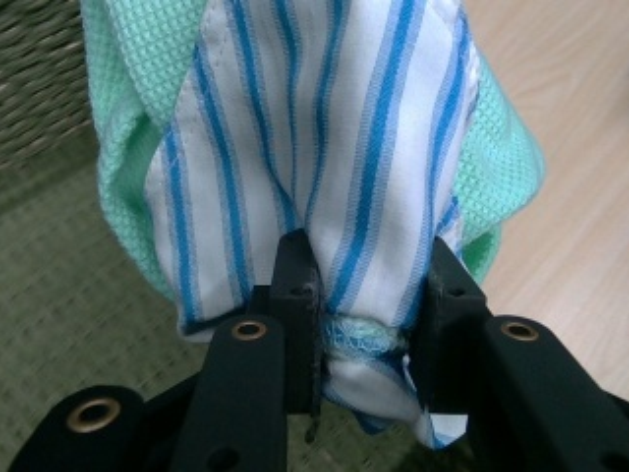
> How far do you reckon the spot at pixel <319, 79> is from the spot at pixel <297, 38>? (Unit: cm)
Close to 1.0 cm.
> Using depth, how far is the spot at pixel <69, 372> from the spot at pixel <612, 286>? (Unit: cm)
Looks like 39.3 cm.
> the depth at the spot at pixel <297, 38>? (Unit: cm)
Approximately 8.2 cm.
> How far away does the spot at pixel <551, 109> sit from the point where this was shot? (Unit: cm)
Looks like 39.3 cm.
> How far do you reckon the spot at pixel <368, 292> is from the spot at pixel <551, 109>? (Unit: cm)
I get 39.7 cm.
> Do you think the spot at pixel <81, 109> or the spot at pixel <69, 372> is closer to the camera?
The spot at pixel <69, 372> is nearer the lens.
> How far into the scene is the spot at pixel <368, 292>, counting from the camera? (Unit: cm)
Close to 8.2 cm.
